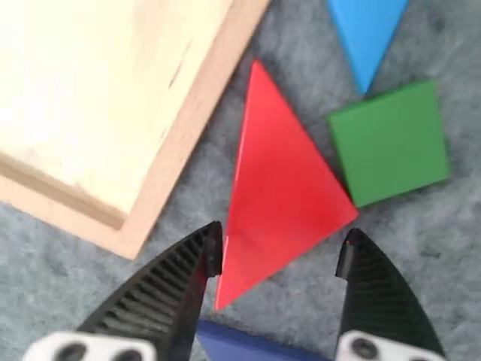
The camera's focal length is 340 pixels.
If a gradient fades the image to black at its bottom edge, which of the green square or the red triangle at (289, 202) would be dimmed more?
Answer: the red triangle
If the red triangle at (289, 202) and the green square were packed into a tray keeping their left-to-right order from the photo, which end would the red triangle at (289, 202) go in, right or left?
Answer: left
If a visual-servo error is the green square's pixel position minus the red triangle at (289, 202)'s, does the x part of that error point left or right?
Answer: right
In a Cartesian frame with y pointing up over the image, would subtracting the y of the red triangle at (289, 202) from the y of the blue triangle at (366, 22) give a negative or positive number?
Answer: positive
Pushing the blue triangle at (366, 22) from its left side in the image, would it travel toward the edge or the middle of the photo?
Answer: the edge
